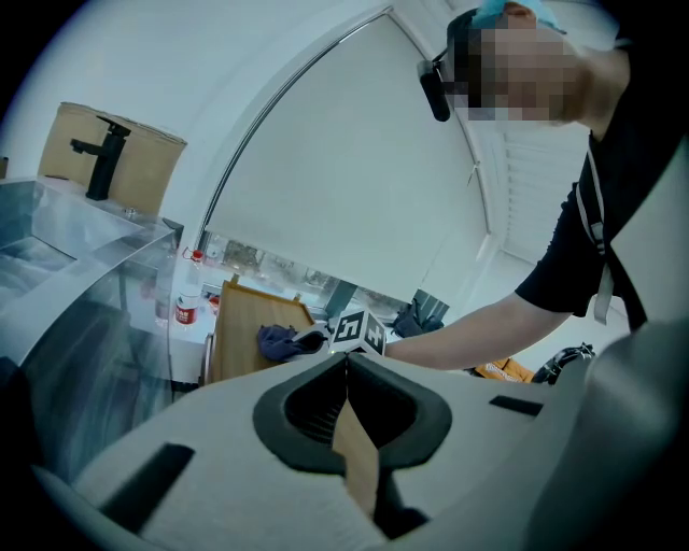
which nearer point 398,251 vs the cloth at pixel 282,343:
the cloth at pixel 282,343
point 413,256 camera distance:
53.4 inches
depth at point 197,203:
14.6 inches
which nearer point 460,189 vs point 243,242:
point 243,242
